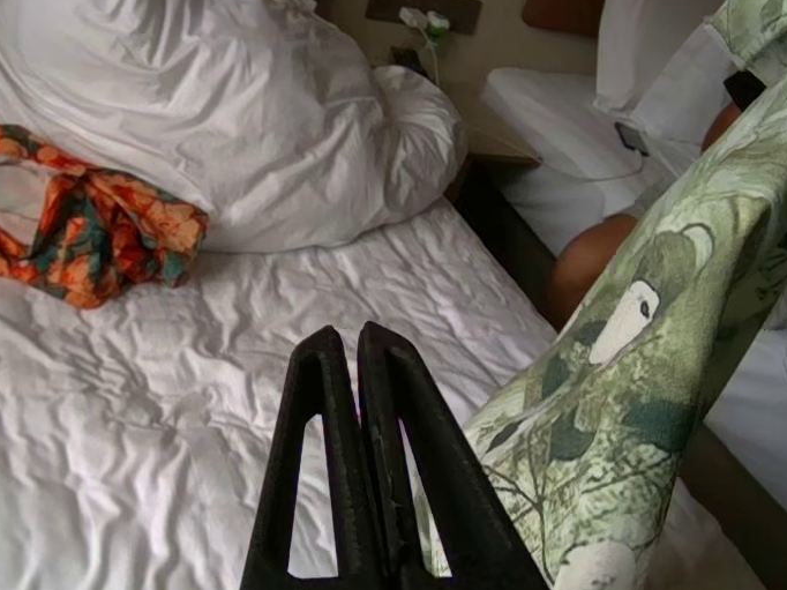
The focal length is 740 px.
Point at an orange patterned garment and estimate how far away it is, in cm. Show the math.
Pixel: (60, 223)
Edges: (18, 279), (70, 157)
Apparent span = sqrt((70 - 18)^2 + (279 - 157)^2) = 133 px
Actual span: about 19.2 cm
Distance from the camera = focal length * actual span / apparent span = 740 * 19.2 / 133 = 106.8 cm
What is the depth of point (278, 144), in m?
1.134
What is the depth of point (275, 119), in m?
1.120
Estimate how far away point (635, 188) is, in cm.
173.3
